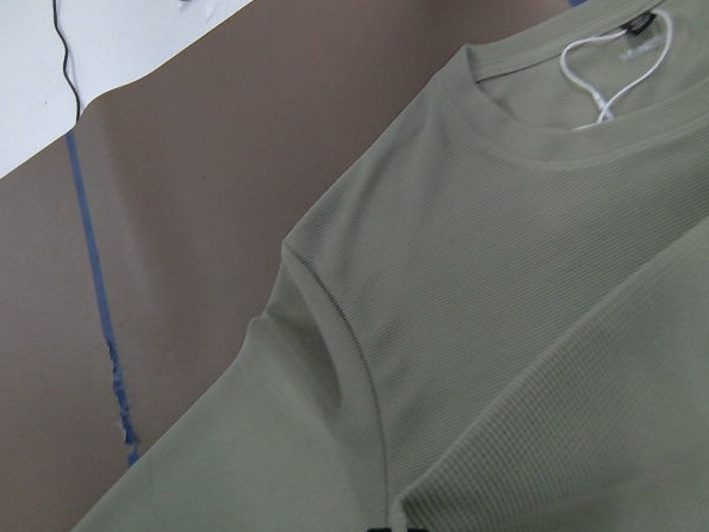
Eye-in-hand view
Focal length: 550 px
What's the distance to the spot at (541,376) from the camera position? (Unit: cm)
roughly 18.5 cm
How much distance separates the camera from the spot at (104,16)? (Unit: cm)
roughly 65.8 cm
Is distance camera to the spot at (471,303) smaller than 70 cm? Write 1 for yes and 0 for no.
1
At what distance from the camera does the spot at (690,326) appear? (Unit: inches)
roughly 8.4 in
